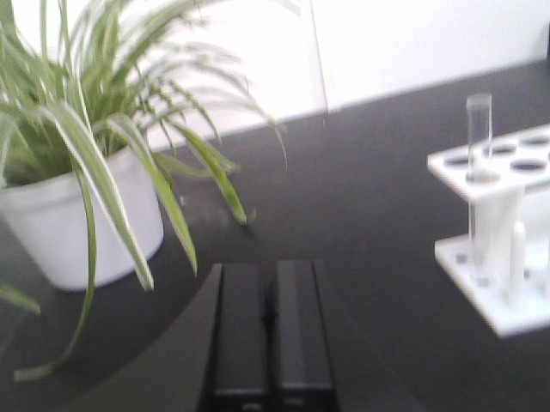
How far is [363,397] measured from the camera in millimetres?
67

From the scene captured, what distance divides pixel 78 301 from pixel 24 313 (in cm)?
5.7

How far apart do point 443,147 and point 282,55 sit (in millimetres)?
367

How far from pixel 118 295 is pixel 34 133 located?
0.18 m

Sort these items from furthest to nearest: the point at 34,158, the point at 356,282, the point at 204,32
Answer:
the point at 204,32 → the point at 34,158 → the point at 356,282

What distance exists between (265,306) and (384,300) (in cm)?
27.6

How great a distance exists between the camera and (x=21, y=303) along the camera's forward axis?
45.4 centimetres

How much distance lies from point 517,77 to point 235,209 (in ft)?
1.98

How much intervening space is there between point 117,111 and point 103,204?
193 millimetres

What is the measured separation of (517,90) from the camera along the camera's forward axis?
730mm

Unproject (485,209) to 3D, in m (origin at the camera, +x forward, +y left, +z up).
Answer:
(0.322, -0.165, -0.015)

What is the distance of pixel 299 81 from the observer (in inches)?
32.86

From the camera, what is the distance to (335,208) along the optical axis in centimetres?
50.0

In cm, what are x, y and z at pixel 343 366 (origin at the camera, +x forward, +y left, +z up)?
(7.6, -1.4, -3.1)

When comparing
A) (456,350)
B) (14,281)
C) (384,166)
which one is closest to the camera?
(456,350)

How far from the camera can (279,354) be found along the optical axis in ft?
0.27

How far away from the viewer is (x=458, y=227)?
0.42 metres

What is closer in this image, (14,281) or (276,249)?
(276,249)

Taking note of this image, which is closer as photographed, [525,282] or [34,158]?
[525,282]

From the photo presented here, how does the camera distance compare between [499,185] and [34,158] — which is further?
[34,158]

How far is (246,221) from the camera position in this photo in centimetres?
51.5

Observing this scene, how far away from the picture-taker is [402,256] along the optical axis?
39.6 cm

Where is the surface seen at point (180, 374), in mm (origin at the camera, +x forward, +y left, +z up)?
(72, 15, -32)
